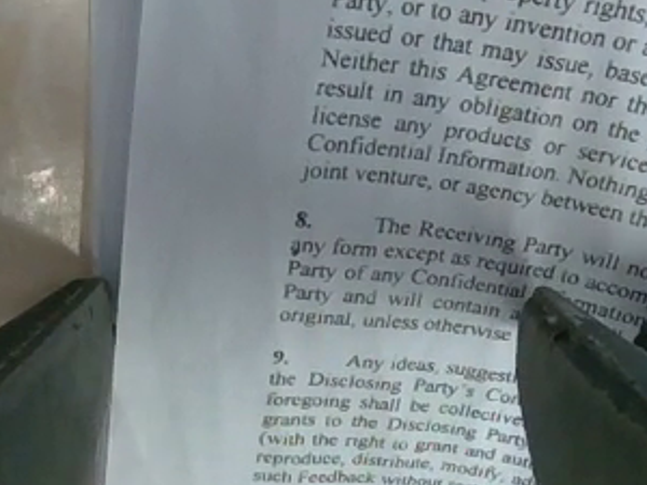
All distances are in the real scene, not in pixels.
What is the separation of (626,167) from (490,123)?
2.2 cm

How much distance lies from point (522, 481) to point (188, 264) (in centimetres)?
7.5

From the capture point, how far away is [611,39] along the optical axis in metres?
0.133

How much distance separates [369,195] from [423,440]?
0.050 metres

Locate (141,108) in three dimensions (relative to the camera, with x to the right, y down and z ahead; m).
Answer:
(-0.027, -0.020, 0.134)

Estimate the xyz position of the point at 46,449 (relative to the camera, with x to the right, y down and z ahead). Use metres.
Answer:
(-0.034, 0.026, 0.116)

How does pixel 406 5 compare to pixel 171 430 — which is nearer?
pixel 406 5

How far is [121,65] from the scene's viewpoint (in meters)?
0.133

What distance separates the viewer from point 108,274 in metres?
0.148

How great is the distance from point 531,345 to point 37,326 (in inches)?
2.74

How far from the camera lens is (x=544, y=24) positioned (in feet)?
0.433

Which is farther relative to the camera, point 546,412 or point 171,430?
point 171,430

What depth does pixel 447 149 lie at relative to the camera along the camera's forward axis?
0.141 m

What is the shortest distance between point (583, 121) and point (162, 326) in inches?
2.89

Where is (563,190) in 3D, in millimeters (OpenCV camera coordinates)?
(37, -8, 145)

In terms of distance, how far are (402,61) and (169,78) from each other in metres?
0.034

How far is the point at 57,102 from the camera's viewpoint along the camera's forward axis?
130mm

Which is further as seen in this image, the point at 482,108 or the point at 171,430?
the point at 171,430

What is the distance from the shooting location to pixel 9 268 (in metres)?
0.138

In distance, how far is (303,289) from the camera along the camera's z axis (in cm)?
15.2

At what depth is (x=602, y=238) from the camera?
14.8cm
